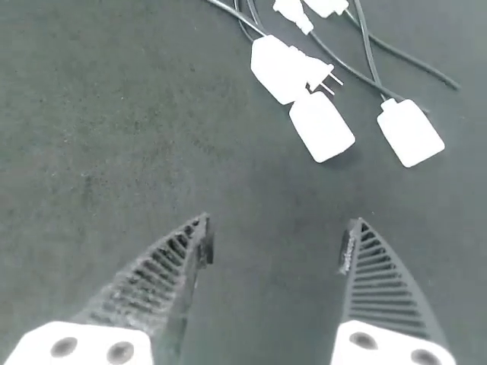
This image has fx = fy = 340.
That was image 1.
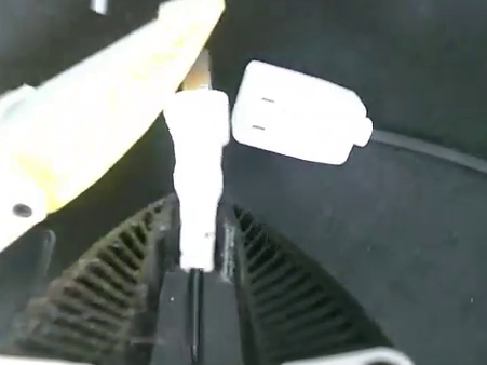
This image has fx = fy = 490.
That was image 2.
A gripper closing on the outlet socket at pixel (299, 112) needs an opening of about 3 cm.
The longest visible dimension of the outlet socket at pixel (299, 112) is 6 cm.
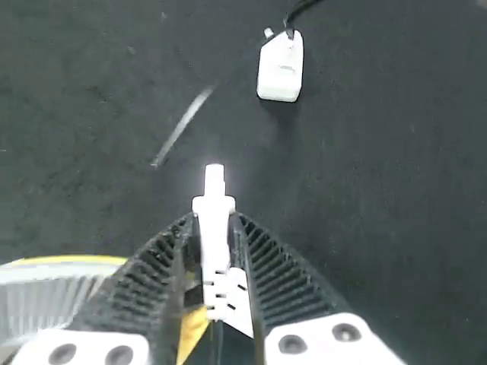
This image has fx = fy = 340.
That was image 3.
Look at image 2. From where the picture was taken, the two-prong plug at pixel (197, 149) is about 13 cm away.
